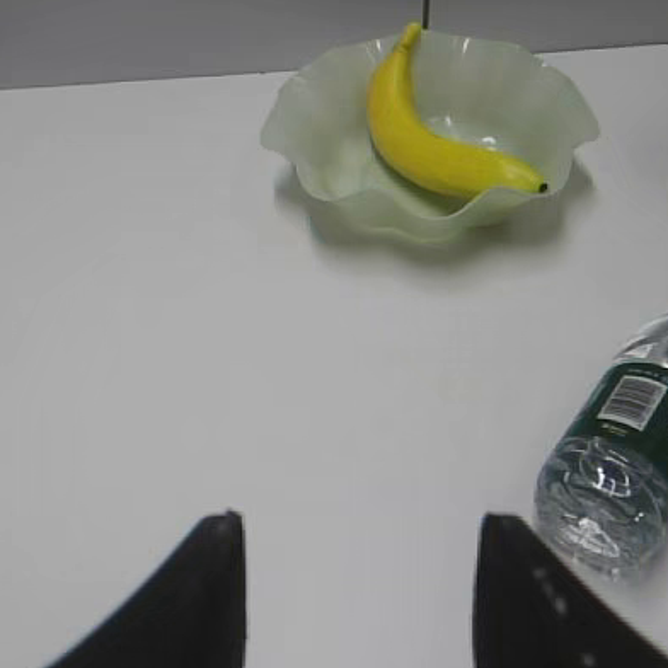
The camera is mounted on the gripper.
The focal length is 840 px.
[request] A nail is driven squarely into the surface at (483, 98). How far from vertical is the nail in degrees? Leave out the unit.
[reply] 61
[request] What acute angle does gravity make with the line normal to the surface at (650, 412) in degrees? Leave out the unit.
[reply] 3
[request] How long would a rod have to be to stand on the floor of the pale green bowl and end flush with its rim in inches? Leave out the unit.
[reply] 2.0
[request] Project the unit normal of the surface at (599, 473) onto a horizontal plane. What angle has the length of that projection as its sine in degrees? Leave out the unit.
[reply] 32
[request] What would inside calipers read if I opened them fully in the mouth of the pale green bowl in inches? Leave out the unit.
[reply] 7.5
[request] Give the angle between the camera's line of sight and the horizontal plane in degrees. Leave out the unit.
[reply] 46
